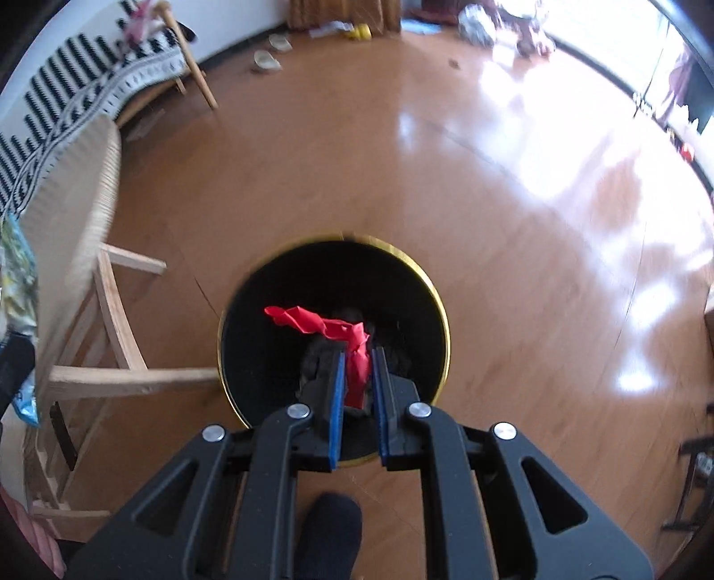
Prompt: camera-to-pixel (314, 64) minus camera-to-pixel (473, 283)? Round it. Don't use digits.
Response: forty-two centimetres

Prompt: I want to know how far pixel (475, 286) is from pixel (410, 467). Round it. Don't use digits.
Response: fifty-one centimetres

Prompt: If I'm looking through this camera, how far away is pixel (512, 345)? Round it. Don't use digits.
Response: forty-seven centimetres

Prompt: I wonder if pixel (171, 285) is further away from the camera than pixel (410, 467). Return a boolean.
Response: true

